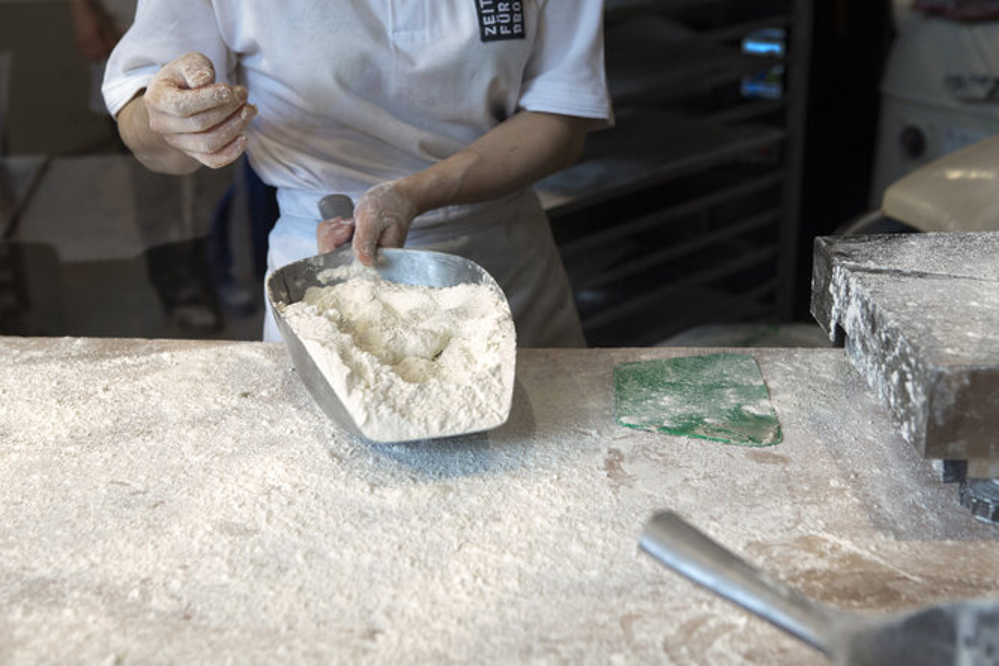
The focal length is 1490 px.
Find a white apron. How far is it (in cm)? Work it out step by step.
Location: (475, 241)
Edge pixels: (280, 220), (568, 283)
Apparent span = sqrt((568 - 280)^2 + (283 - 220)^2) = 295 px
True span ≈ 29.0 cm
Depth = focal length * true span / apparent span = 1490 * 29.0 / 295 = 146.5 cm
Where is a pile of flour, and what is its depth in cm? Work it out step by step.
Location: (410, 354)
Edge pixels: (281, 311), (513, 384)
Apparent span = sqrt((513 - 281)^2 + (384 - 311)^2) = 243 px
True span ≈ 18.2 cm
Depth = focal length * true span / apparent span = 1490 * 18.2 / 243 = 111.6 cm
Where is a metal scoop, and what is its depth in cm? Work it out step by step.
Location: (386, 268)
Edge pixels: (287, 346), (440, 253)
Apparent span = sqrt((440 - 287)^2 + (346 - 253)^2) = 179 px
True span ≈ 14.8 cm
Depth = focal length * true span / apparent span = 1490 * 14.8 / 179 = 123.2 cm
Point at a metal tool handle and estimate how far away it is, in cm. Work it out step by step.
Location: (738, 581)
Edge pixels: (646, 526), (834, 636)
Apparent span = sqrt((834 - 646)^2 + (636 - 526)^2) = 218 px
True span ≈ 12.8 cm
Depth = focal length * true span / apparent span = 1490 * 12.8 / 218 = 87.5 cm
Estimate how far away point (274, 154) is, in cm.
138.0
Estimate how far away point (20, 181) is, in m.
1.98
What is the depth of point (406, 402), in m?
1.06
